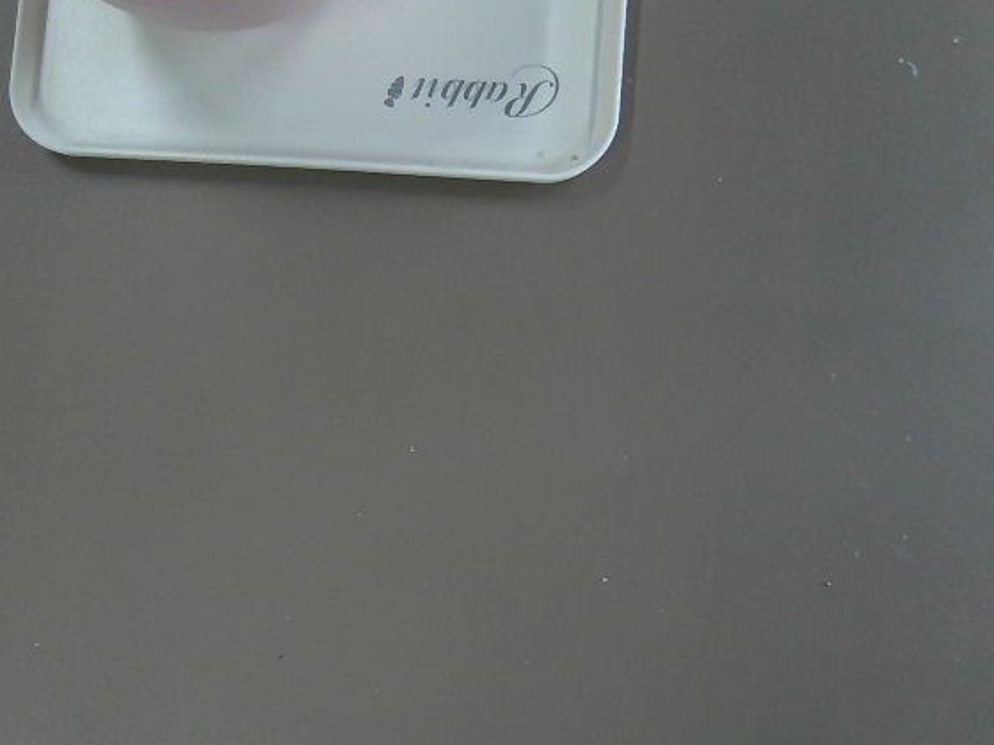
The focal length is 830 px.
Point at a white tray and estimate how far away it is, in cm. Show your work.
Pixel: (315, 98)
Edge pixels: (9, 86), (621, 86)
Size in pixels = 621 - 9 = 612 px
Physical size ~ 31.4 cm
Distance from the camera = focal length * physical size / size in pixels = 830 * 31.4 / 612 = 42.6 cm
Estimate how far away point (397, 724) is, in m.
0.410
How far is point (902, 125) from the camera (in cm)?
41.6
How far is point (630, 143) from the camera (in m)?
0.421
